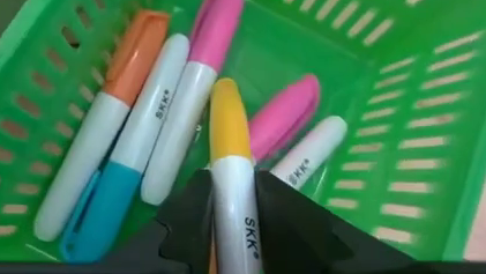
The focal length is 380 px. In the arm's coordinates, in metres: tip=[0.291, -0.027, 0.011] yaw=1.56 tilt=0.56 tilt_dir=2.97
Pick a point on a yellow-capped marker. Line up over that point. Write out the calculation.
Yellow-capped marker: pixel (232, 167)
Where the gripper would land: (232, 182)
Gap right in the image: about -0.002 m
Gap up in the image: about 0.004 m
Image right, in the arm's axes = (cos(yaw), sin(yaw)) = (cos(1.56), sin(1.56)) = (0.011, 1.000)
Image up, in the arm's axes = (-sin(yaw), cos(yaw)) = (-1.000, 0.011)
Move = gap right * image right + gap up * image up = -0.002 * (0.011, 1.000) + 0.004 * (-1.000, 0.011) = (-0.004, -0.002) m
Target = tip + move = (0.291, -0.027) + (-0.004, -0.002) = (0.287, -0.029) m
Distance to move = sqrt((-0.004)^2 + (-0.002)^2) = 0.004 m
Lined up already (within 0.02 m)? 0.004 < 0.02, so yes
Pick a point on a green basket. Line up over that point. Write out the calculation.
Green basket: pixel (391, 6)
Where the gripper would land: (232, 182)
Gap right in the image: about 0.055 m
Gap up in the image: about 0.059 m
Image right, in the arm's axes = (cos(yaw), sin(yaw)) = (cos(1.56), sin(1.56)) = (0.011, 1.000)
Image up, in the arm's axes = (-sin(yaw), cos(yaw)) = (-1.000, 0.011)
Move = gap right * image right + gap up * image up = 0.055 * (0.011, 1.000) + 0.059 * (-1.000, 0.011) = (-0.058, 0.056) m
Target = tip + move = (0.291, -0.027) + (-0.058, 0.056) = (0.233, 0.029) m
Distance to move = sqrt((-0.058)^2 + 0.056^2) = 0.081 m
Lined up already (within 0.02 m)? 0.081 >= 0.02, so no
